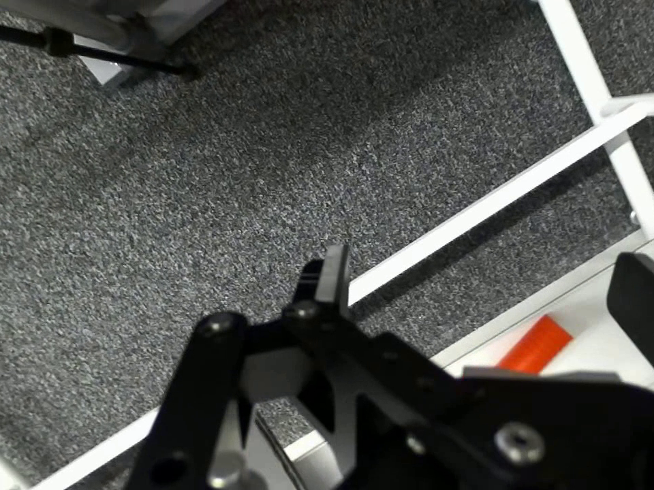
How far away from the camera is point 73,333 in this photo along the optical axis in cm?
96.3

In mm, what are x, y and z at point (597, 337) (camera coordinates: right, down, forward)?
(142, 48, 235)

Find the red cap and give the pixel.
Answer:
(536, 344)

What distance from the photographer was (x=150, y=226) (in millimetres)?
910

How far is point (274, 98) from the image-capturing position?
33.52 inches

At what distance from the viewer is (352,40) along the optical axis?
2.708ft

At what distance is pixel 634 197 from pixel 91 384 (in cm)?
110.6

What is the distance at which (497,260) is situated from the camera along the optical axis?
3.011 feet

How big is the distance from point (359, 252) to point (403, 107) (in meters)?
0.286

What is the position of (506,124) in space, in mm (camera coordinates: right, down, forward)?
(338, -228, 853)

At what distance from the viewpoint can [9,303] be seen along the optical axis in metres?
0.951

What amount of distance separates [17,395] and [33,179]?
44.8cm

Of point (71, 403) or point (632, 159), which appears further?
point (71, 403)

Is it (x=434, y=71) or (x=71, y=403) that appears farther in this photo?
(x=71, y=403)

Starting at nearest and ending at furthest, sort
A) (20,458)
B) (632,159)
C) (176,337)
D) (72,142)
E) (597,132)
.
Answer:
1. (597,132)
2. (632,159)
3. (72,142)
4. (176,337)
5. (20,458)

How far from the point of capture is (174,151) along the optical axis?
87.7cm

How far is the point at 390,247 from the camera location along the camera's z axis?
35.98 inches

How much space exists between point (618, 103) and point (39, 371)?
116.4 cm
